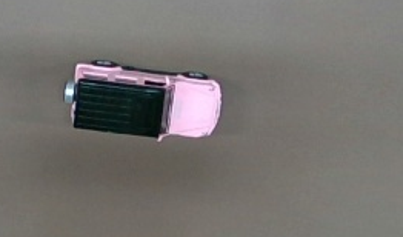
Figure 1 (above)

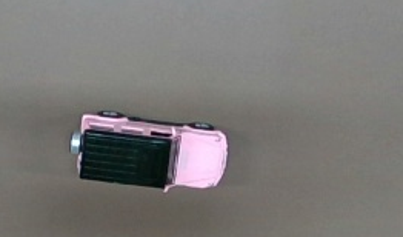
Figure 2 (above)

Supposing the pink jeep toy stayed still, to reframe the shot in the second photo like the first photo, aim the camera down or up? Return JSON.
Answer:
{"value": "down"}
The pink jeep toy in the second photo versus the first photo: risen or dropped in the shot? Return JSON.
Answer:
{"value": "dropped"}
